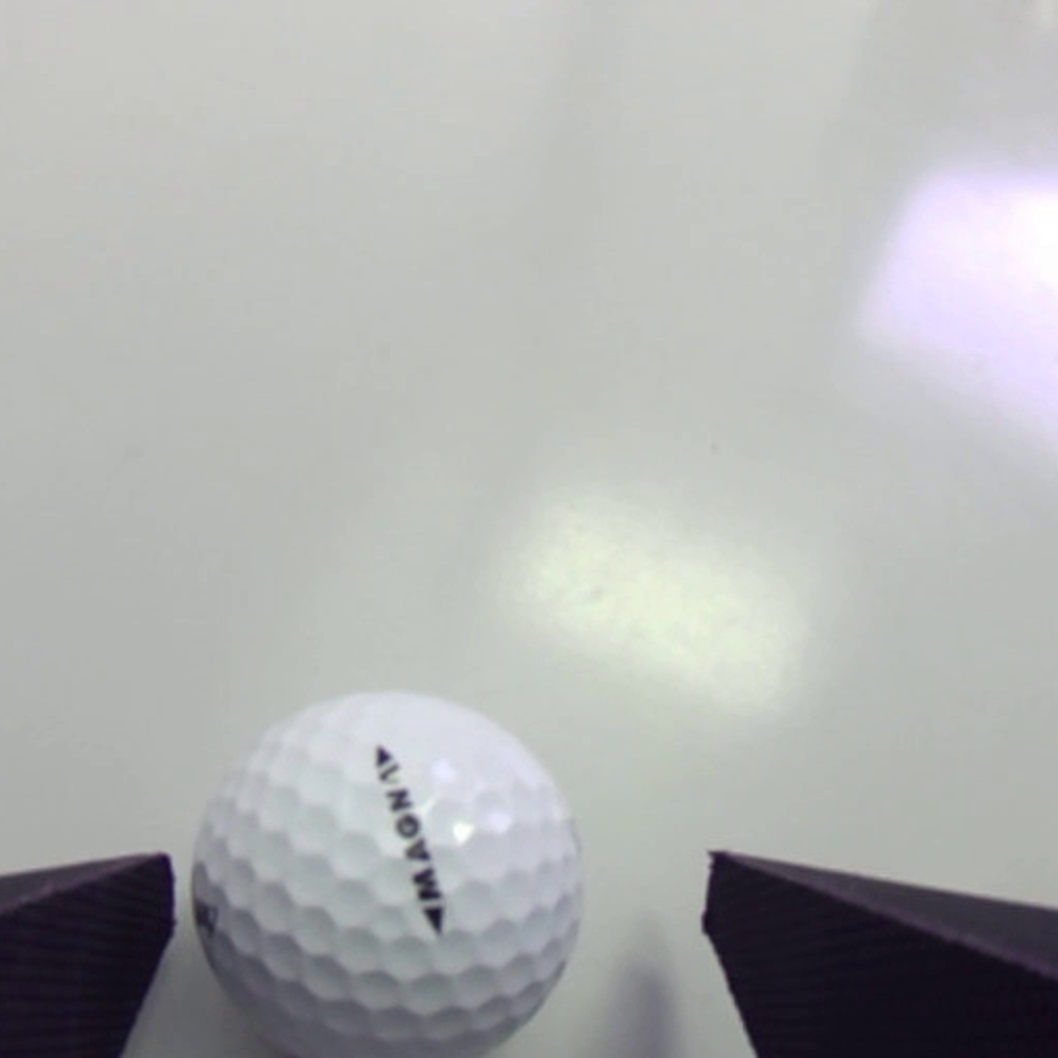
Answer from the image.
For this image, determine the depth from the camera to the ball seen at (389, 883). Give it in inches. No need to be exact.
about 3 inches

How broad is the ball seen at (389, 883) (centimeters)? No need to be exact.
about 4 centimeters

